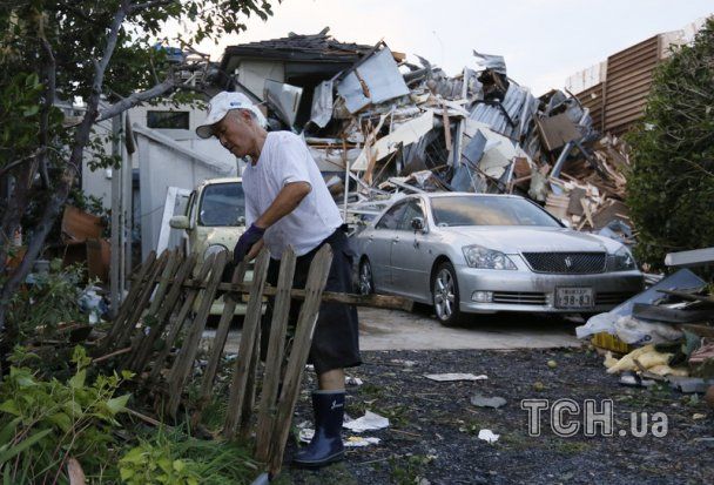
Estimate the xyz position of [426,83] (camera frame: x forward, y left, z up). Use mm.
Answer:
(22109, -1947, 4419)

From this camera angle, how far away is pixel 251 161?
4082 mm

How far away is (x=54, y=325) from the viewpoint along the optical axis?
4.54m

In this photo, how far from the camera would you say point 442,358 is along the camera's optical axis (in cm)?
702

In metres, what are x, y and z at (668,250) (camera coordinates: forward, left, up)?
(8.30, -3.26, -0.09)

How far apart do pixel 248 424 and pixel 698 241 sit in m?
5.85

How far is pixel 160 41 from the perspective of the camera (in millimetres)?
6496

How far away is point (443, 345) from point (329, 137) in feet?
44.8

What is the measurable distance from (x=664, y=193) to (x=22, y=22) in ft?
21.7

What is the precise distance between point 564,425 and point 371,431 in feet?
3.91

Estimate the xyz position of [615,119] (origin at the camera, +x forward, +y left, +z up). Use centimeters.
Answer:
(2130, -695, 331)

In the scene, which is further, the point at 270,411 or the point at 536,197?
the point at 536,197

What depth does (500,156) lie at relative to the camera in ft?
63.0

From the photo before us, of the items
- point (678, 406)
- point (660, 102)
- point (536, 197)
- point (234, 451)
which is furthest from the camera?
point (536, 197)

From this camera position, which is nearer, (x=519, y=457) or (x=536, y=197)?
(x=519, y=457)

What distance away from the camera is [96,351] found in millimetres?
4848

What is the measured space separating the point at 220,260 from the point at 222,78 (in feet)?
63.2

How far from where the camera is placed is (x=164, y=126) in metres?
21.5

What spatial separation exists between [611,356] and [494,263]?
1.97m

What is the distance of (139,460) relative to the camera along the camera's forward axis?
2771 millimetres

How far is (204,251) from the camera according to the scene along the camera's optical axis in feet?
28.6

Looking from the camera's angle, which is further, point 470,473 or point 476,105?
point 476,105

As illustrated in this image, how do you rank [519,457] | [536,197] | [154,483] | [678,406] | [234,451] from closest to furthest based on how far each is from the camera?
[154,483] → [234,451] → [519,457] → [678,406] → [536,197]
